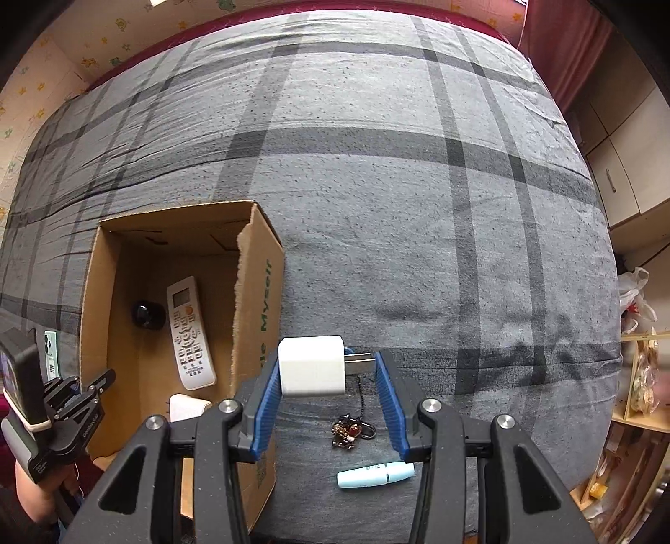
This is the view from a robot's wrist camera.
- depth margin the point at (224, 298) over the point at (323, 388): 18.6cm
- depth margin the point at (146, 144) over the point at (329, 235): 7.0cm
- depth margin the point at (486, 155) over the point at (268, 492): 8.1cm
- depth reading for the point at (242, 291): 18.0cm
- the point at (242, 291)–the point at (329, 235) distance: 14.7cm
